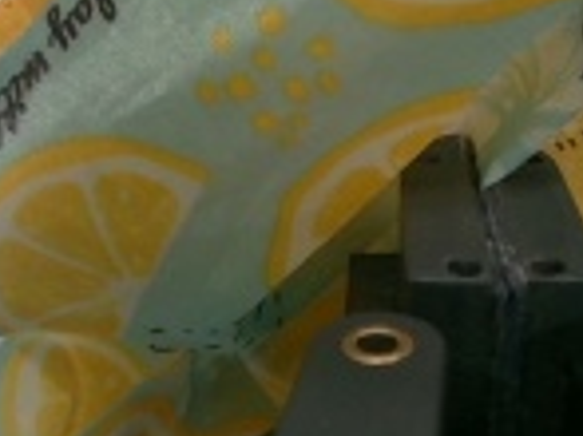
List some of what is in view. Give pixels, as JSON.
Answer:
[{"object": "fabric", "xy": [493, 5]}]

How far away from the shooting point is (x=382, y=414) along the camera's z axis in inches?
2.49

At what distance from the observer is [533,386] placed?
0.08 m

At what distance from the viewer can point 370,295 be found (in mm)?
90

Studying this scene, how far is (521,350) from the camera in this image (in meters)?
0.08

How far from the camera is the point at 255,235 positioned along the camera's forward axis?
3.64 inches

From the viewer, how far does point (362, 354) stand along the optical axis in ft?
0.23

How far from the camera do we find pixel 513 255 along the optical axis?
83 millimetres
